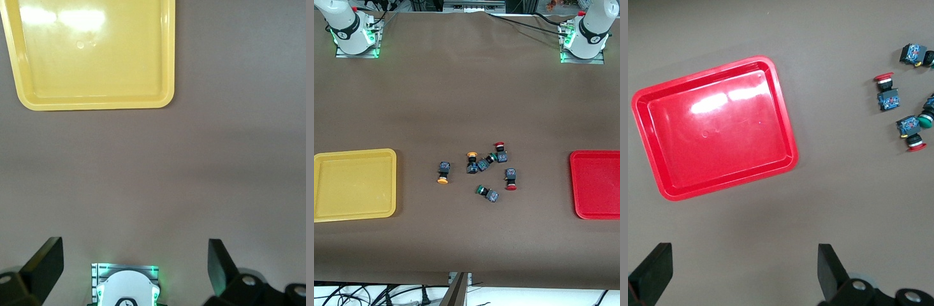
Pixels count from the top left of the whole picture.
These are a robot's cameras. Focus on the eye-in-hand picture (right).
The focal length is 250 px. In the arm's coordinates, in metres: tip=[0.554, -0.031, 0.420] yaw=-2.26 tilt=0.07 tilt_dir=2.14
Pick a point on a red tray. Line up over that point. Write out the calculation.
Red tray: at (715, 127)
Spot straight below the gripper: (760, 154)
Gap right in the picture ~ -0.105 m
Gap up in the picture ~ 0.065 m
Picture right, in the arm's axes = (cos(yaw), sin(yaw)) = (cos(-2.26), sin(-2.26)) = (-0.636, -0.772)
Picture up, in the arm's axes = (-sin(yaw), cos(yaw)) = (0.772, -0.636)
Move = gap right * picture right + gap up * picture up = -0.105 * (-0.636, -0.772) + 0.065 * (0.772, -0.636) = (0.117, 0.040) m
New position = tip + move = (0.554, -0.031) + (0.117, 0.040) = (0.671, 0.009) m
Length of the move = sqrt(0.117**2 + 0.040**2) = 0.124 m
Lined up to begin with (within 0.02 m)? 0.124 >= 0.02, so no
